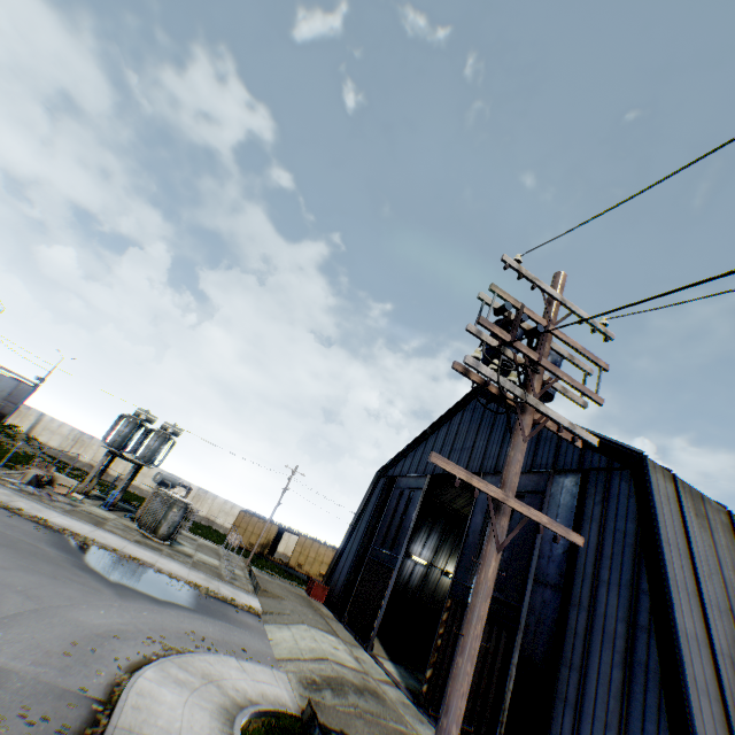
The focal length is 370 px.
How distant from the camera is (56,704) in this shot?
755 centimetres

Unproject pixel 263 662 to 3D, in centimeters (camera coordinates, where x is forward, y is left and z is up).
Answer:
(1447, 409, -1160)

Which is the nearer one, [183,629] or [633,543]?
[633,543]

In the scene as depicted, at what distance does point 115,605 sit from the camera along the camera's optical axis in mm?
13148

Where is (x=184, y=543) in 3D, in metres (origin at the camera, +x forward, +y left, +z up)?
(28.50, 14.21, -13.67)

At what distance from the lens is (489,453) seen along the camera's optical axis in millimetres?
20688

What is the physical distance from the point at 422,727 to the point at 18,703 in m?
12.7

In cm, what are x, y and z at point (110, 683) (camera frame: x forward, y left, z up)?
(895, 625, -771)

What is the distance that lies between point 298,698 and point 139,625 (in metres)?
5.93

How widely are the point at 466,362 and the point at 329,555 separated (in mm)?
41468

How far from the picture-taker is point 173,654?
11766 millimetres

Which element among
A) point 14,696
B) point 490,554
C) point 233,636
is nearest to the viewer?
point 490,554

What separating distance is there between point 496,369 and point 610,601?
1137cm

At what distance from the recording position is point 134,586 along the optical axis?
623 inches

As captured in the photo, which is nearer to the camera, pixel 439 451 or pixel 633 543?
pixel 633 543

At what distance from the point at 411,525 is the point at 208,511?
109ft

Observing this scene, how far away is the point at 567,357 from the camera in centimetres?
586

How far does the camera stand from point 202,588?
65.3ft

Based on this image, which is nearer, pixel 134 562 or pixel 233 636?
pixel 233 636

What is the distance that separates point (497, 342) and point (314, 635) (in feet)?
64.3

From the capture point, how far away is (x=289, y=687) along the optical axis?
42.2 ft

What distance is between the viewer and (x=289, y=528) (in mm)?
42656

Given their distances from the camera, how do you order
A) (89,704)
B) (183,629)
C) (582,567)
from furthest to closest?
(183,629), (582,567), (89,704)
